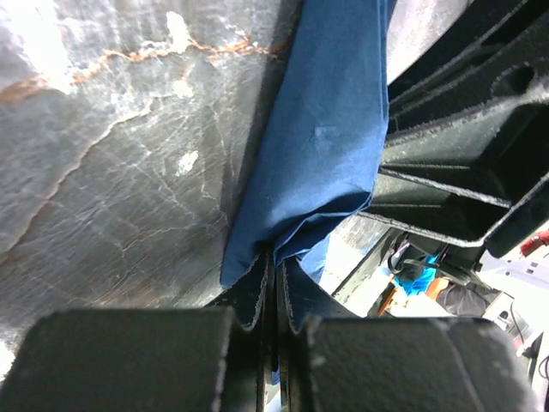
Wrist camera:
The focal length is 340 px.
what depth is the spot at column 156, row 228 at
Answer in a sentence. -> The spot at column 156, row 228 is at a depth of 0.095m.
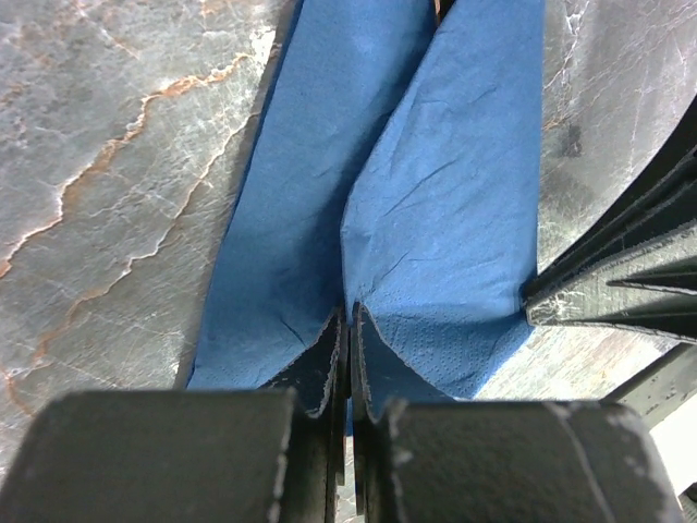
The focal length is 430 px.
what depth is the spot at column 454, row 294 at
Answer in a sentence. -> The spot at column 454, row 294 is at a depth of 0.163m.
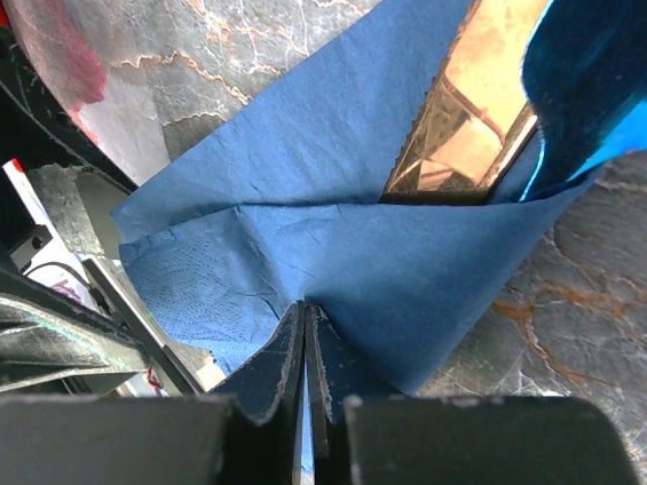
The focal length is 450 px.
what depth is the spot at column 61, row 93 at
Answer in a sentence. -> The spot at column 61, row 93 is at a depth of 0.254m.
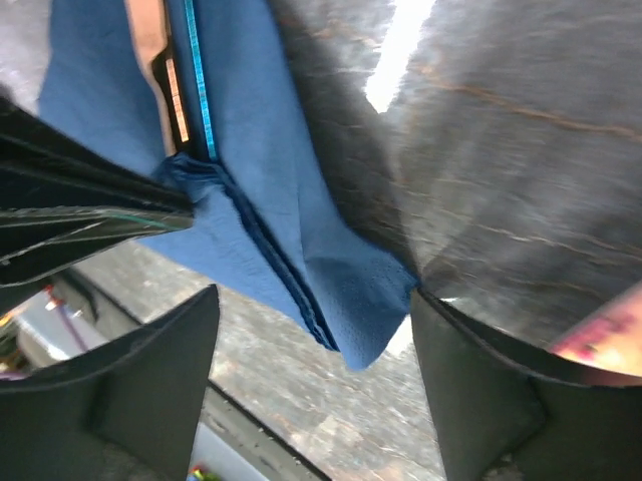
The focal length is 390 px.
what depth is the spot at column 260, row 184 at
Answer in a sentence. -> The spot at column 260, row 184 is at a depth of 0.164m.
